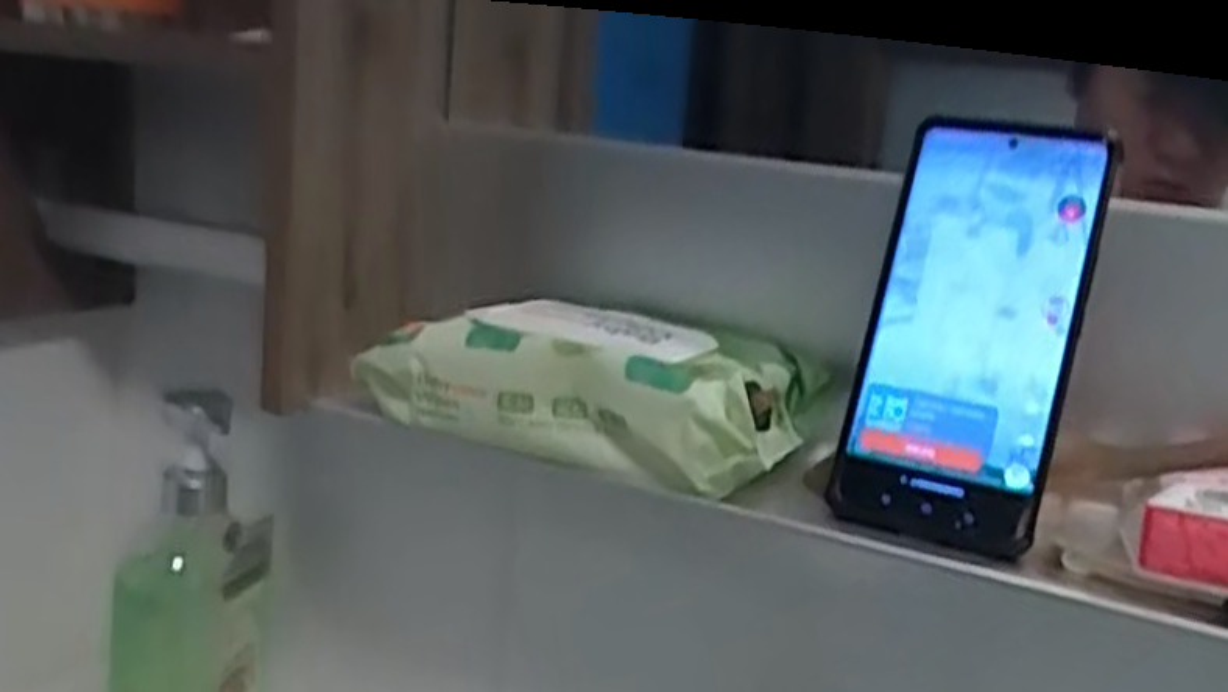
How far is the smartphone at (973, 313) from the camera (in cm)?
47.6
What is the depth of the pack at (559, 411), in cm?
53.8
